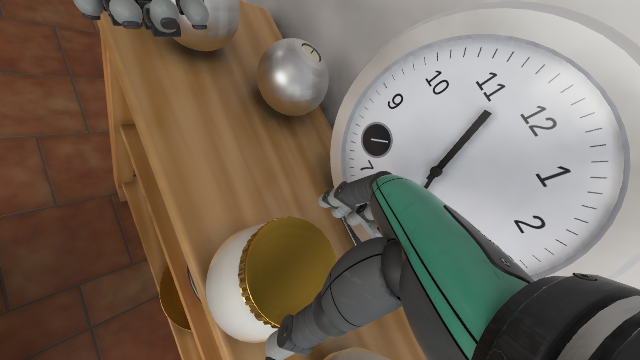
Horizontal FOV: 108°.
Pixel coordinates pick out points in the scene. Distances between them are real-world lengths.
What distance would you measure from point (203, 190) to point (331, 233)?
0.674 feet

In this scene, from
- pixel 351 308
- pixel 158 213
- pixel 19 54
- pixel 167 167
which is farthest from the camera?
pixel 19 54

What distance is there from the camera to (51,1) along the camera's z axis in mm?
1150

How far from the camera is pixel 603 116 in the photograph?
0.200m

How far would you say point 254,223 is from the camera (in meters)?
0.322

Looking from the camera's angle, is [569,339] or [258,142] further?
[258,142]

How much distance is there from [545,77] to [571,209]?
12.7 centimetres

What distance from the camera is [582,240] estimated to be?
8.83 inches

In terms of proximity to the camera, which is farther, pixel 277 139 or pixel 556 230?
pixel 277 139

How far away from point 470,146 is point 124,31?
48.4 centimetres

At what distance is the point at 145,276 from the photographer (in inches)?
35.95

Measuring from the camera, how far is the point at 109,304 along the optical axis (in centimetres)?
82.6

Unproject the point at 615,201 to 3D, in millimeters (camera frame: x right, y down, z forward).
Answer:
(256, 19, 205)

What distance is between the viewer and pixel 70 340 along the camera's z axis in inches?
29.26

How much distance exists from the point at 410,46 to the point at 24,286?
1.228m

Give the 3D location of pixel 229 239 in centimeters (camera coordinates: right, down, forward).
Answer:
(-9.1, 6.0, 23.7)

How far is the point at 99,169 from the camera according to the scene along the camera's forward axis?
0.974 metres

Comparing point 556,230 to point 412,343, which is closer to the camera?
point 556,230

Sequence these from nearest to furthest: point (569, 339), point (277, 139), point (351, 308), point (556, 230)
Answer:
point (569, 339)
point (351, 308)
point (556, 230)
point (277, 139)

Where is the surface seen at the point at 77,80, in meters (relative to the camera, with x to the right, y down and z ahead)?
(-1.096, -0.450, 1.068)

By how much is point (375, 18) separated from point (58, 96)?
52.69 inches

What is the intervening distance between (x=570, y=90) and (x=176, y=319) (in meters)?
0.988

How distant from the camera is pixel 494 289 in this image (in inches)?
2.60
